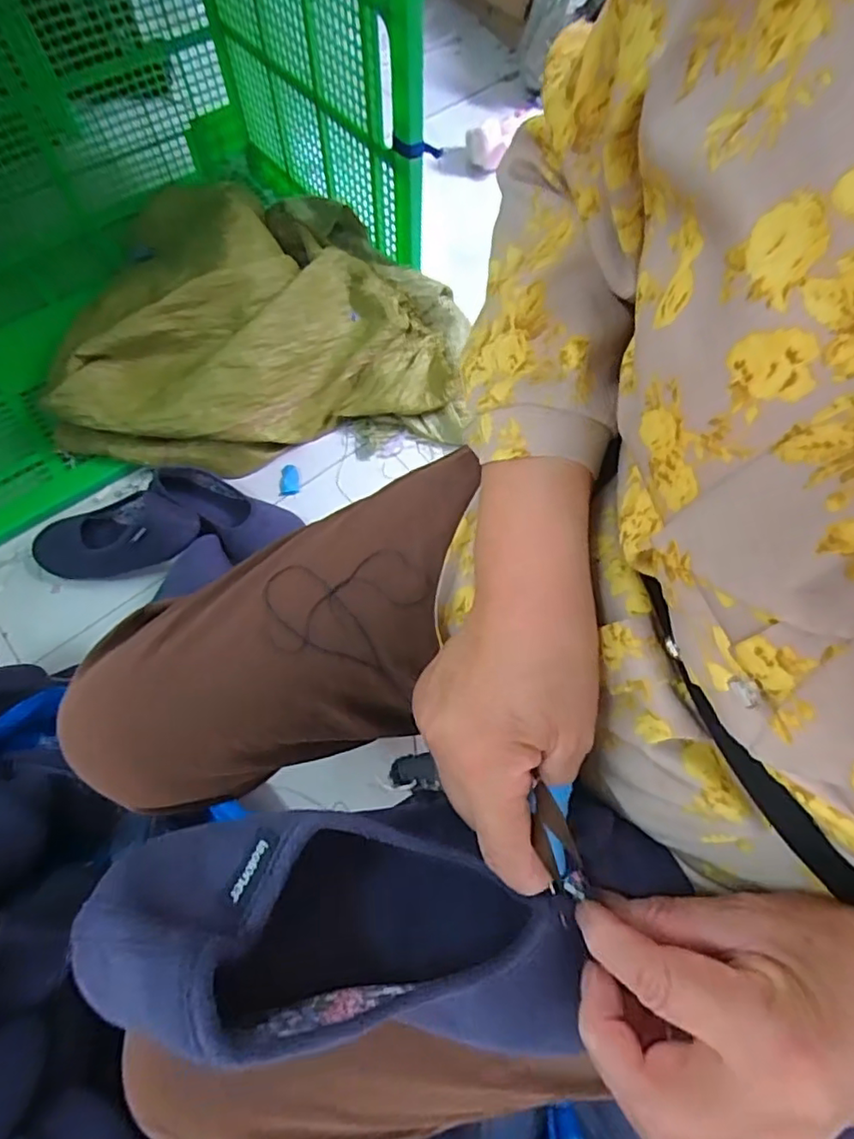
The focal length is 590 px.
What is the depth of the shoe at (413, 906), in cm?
24.3
